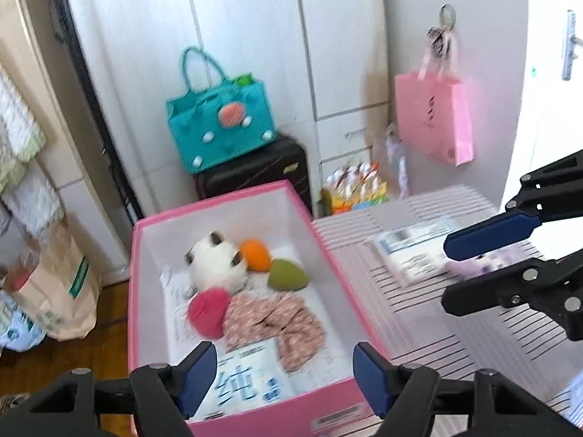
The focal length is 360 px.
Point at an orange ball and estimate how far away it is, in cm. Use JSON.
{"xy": [256, 255], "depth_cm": 47.2}
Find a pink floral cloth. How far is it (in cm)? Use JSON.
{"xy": [251, 319], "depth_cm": 38.1}
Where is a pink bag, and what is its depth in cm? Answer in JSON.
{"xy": [430, 102], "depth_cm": 96.6}
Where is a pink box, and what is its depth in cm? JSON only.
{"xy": [270, 213], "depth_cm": 47.2}
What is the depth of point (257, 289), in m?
0.465
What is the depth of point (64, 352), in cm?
123.5
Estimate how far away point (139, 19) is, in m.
0.787
